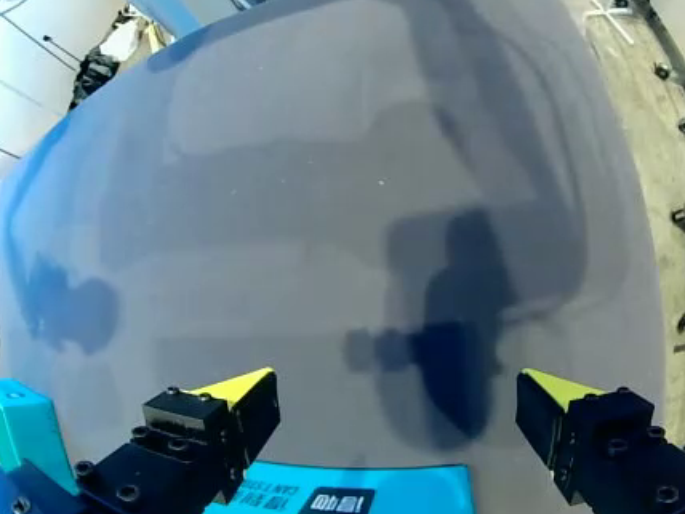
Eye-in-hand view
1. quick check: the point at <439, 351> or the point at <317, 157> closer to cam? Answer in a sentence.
The point at <439, 351> is closer.
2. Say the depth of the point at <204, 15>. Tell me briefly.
Roughly 0.694 m.
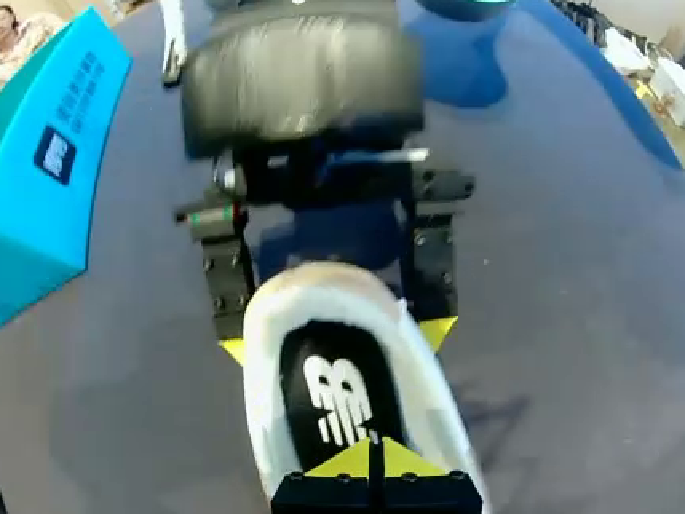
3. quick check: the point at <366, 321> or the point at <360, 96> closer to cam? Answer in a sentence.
The point at <360, 96> is closer.
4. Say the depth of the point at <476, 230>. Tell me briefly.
Roughly 0.227 m.
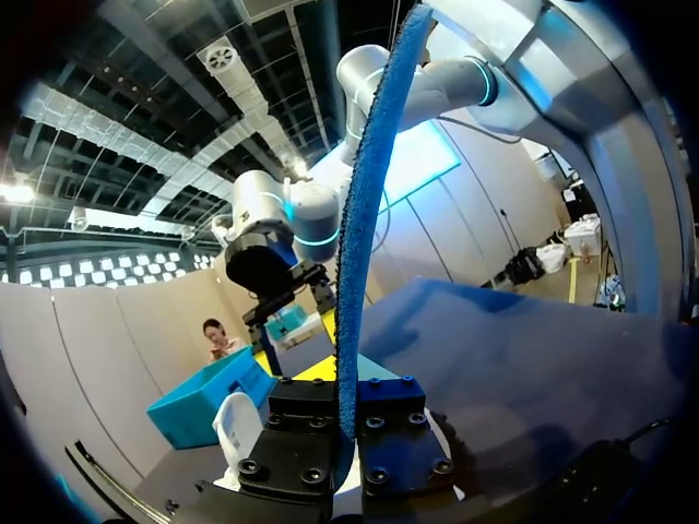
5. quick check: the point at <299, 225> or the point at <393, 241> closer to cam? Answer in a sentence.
The point at <299, 225> is closer.
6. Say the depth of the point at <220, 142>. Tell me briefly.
Roughly 3.574 m.
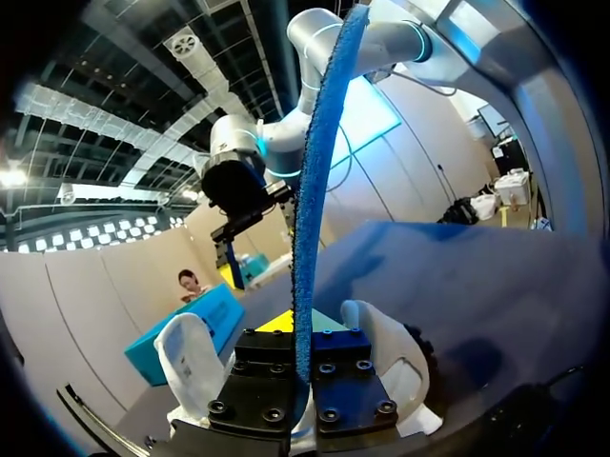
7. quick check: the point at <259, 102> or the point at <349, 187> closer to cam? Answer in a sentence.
The point at <349, 187> is closer.
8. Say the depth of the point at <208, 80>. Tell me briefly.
Roughly 2.846 m.
